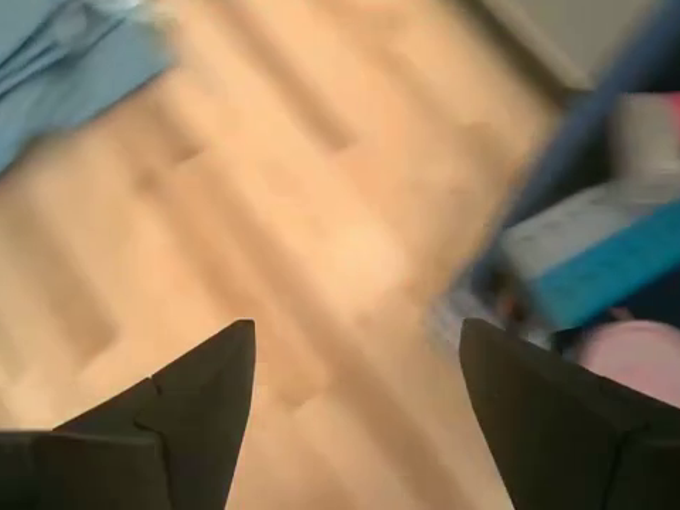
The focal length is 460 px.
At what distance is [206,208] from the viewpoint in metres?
0.452

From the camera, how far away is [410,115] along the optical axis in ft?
1.607

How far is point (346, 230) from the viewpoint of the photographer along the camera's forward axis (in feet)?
1.498

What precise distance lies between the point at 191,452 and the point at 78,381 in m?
0.414

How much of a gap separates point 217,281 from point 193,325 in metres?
0.047

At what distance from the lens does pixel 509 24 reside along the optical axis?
0.509m

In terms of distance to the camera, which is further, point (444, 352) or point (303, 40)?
point (303, 40)

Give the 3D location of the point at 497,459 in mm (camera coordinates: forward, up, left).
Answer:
(89, -39, -30)

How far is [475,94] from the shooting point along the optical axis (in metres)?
0.500

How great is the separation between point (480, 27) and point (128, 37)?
381 millimetres

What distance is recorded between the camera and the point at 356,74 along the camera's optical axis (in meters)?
0.497

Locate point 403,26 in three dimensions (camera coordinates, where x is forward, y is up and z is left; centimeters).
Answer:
(51.5, 25.5, -6.9)

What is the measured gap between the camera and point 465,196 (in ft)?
1.550

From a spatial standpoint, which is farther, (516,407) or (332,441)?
(332,441)

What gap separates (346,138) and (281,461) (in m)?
0.320

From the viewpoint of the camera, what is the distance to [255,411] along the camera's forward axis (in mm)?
412

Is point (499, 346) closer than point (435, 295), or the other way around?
point (499, 346)
